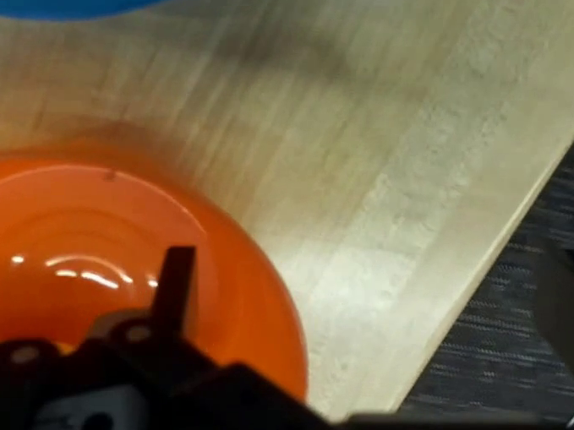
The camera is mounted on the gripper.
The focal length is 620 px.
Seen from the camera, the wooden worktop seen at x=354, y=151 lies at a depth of 183 millimeters.
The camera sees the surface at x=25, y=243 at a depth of 176 millimeters.
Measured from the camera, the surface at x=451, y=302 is 207 millimeters away.
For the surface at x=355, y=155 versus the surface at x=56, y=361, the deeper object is the surface at x=355, y=155.
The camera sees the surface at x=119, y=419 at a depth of 111 millimeters.
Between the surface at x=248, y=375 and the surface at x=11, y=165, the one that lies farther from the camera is the surface at x=11, y=165.
